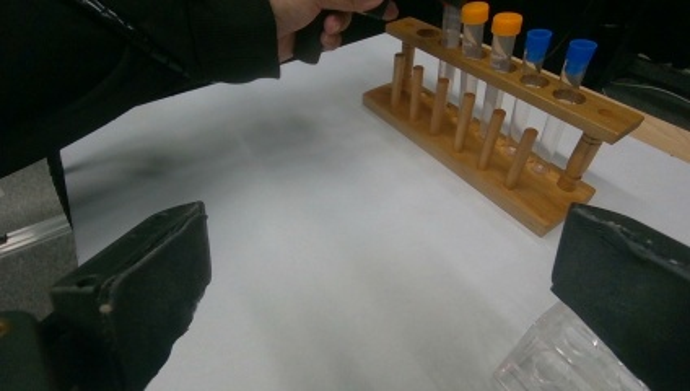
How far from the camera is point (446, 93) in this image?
1.024ft

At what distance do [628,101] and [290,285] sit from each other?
1843 millimetres

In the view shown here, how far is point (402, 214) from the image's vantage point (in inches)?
11.77

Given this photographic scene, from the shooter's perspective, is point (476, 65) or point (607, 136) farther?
point (476, 65)

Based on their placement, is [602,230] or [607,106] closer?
[602,230]

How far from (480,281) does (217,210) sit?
0.220 m

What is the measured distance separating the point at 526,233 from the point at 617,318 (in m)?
0.227

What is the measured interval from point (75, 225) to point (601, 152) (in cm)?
48.8

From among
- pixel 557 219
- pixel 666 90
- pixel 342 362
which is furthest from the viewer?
pixel 666 90

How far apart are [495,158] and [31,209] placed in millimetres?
1462

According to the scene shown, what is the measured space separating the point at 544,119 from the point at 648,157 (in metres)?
0.101

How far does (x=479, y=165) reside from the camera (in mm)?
311

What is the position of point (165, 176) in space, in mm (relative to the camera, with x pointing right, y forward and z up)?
(-172, 337, 18)

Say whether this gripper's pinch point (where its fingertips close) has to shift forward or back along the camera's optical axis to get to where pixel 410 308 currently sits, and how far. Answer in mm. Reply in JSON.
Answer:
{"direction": "forward", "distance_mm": 127}

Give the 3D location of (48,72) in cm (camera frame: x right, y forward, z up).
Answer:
(-18.7, 22.2, 7.7)

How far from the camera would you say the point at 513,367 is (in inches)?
7.89

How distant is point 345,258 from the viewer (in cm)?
26.9

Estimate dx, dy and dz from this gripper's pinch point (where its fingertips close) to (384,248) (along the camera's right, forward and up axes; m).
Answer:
(0.023, 0.163, -0.035)

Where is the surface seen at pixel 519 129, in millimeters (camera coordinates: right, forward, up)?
(155, 311, 58)

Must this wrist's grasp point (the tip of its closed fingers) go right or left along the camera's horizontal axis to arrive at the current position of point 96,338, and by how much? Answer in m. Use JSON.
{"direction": "left", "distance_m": 0.047}

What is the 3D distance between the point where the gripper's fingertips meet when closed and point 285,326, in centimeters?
15.1

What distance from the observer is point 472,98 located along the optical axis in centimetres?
28.8

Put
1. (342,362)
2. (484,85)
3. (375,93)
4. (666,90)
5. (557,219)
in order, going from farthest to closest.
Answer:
(666,90) > (484,85) > (375,93) > (557,219) > (342,362)

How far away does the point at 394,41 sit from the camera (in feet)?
1.785

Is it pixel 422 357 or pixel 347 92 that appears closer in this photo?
pixel 422 357

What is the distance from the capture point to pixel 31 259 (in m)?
1.068

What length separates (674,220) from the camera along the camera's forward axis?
0.940 ft
